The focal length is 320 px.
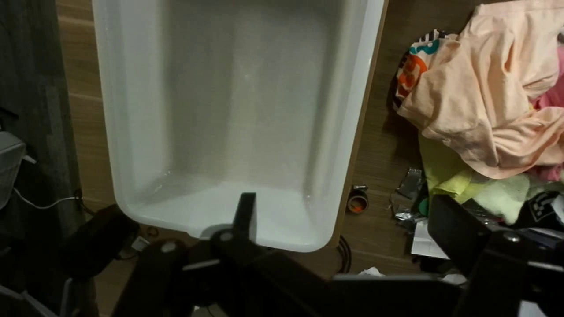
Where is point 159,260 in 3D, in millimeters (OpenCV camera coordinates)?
(-38, 31, 100)

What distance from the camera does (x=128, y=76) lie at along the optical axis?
1.192 feet

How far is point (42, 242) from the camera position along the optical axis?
80.74 inches

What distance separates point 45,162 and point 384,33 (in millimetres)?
1940

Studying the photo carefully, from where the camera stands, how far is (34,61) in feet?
5.17

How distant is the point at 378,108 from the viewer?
26.69 inches

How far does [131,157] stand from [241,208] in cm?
30.8

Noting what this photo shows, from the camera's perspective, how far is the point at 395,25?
611 millimetres

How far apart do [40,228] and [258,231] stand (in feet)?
7.22

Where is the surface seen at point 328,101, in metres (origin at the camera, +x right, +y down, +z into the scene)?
(0.057, -0.075, 0.409)

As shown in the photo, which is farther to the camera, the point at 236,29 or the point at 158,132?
the point at 158,132

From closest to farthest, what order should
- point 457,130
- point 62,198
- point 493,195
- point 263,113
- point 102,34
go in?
point 102,34 → point 263,113 → point 457,130 → point 493,195 → point 62,198

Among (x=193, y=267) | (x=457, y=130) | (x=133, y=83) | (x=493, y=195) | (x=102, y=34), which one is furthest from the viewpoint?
(x=493, y=195)

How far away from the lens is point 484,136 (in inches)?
21.47

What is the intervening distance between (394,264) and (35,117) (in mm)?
1871

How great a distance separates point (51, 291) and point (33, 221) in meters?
0.57

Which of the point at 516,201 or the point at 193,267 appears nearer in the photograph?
the point at 193,267

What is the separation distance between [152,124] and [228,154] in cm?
10.9

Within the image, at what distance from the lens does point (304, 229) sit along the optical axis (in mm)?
409

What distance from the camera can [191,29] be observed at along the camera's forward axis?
0.40m

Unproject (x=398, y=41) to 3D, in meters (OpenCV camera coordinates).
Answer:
(0.221, -0.229, 0.622)

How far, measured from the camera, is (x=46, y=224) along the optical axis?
78.11 inches

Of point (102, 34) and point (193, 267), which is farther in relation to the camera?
point (102, 34)
